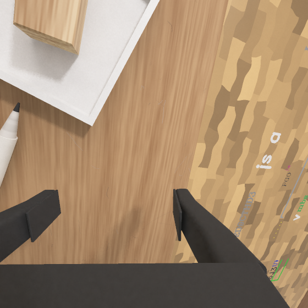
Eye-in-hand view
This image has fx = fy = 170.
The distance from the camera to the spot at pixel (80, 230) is 17 centimeters.
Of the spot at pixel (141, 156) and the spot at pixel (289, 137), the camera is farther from the spot at pixel (289, 137).
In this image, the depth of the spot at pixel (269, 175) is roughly 22 centimeters.
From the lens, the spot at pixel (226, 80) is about 16 centimeters away.
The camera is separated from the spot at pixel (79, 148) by 15 centimeters.
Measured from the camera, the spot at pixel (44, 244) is 17 centimeters away.
